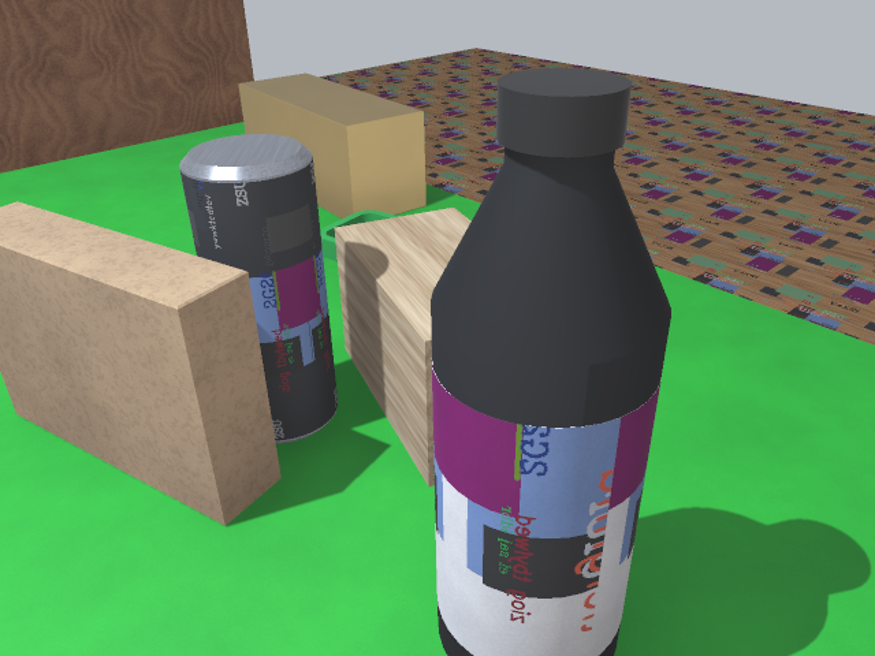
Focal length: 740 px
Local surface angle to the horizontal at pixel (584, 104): 90°
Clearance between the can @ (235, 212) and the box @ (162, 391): 1.0 cm
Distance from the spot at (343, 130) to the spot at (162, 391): 31.2 cm
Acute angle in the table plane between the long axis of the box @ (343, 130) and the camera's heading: 36°
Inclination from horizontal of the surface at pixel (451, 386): 90°
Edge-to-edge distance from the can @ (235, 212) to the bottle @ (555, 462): 10.5 cm
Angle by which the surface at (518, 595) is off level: 90°
